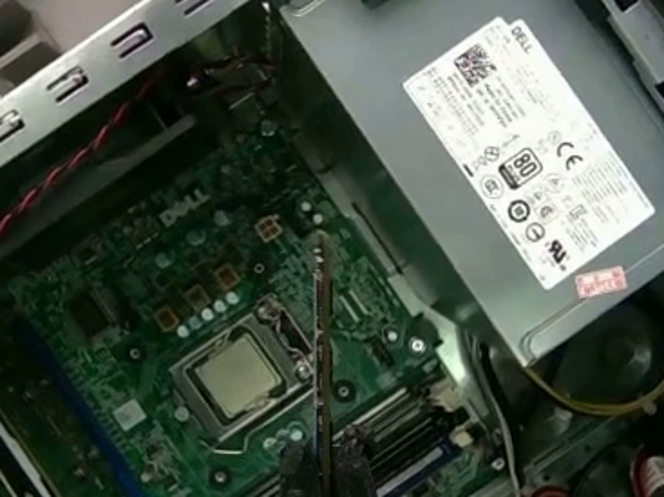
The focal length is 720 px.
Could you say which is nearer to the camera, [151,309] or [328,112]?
[328,112]

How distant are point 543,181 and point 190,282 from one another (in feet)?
0.634

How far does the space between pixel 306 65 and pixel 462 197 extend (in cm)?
6.5

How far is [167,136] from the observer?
212mm

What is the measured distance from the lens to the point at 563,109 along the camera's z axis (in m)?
0.222

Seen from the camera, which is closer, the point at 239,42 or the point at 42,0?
the point at 239,42

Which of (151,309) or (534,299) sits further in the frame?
(151,309)

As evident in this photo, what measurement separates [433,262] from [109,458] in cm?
19.1

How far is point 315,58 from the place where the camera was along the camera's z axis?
0.708 ft

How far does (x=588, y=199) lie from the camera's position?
225mm

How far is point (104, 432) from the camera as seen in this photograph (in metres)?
0.353

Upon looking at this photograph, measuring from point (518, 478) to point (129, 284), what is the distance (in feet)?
0.704

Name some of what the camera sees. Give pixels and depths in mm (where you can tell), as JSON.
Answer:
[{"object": "processor", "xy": [241, 378], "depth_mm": 355}, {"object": "ram", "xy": [321, 351]}, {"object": "power supply", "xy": [516, 159], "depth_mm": 222}]

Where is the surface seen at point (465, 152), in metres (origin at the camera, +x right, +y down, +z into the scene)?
(0.041, -0.030, 0.221)

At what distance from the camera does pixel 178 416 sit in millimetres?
356

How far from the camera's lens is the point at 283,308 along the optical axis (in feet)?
1.171

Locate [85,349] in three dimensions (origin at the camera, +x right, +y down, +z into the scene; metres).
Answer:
(-0.123, 0.050, 0.354)

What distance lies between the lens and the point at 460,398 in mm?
362
